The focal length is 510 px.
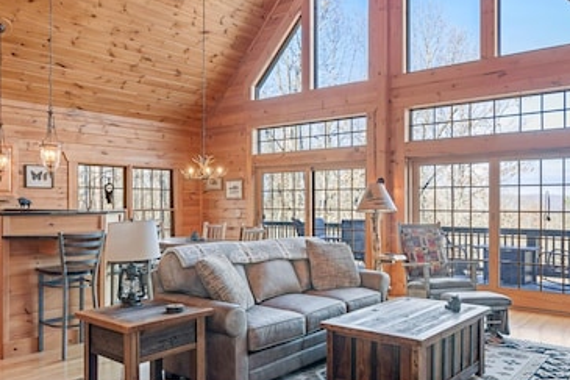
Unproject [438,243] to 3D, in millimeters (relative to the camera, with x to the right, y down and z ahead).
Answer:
(1682, 581, 5493)

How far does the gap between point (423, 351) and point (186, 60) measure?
21.0 feet

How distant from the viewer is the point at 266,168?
27.8 feet

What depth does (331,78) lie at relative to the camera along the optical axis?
7665 millimetres

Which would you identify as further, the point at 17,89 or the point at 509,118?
the point at 17,89

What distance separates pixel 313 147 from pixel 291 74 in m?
1.29

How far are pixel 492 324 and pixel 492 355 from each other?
54 centimetres

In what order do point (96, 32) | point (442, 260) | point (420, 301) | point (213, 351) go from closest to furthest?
point (213, 351)
point (420, 301)
point (442, 260)
point (96, 32)

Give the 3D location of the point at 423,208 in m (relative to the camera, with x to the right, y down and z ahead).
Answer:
(1.86, 0.25, 6.70)

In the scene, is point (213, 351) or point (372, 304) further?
point (372, 304)

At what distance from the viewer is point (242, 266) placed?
4.23 m

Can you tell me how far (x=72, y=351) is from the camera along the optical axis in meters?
4.58

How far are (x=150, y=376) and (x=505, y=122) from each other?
15.8 ft

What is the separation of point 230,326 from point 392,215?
13.3ft

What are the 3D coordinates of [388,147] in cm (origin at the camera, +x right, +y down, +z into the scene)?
(141, -57, 684)

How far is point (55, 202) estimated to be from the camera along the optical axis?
7.66 metres

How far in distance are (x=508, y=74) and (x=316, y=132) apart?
299 cm

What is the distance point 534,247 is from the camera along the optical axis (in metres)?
5.82

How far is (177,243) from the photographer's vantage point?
6.68 m

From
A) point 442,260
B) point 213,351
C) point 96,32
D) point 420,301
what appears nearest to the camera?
point 213,351

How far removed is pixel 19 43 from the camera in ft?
21.7

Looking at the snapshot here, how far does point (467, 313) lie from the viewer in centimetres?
360

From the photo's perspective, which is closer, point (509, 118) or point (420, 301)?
point (420, 301)
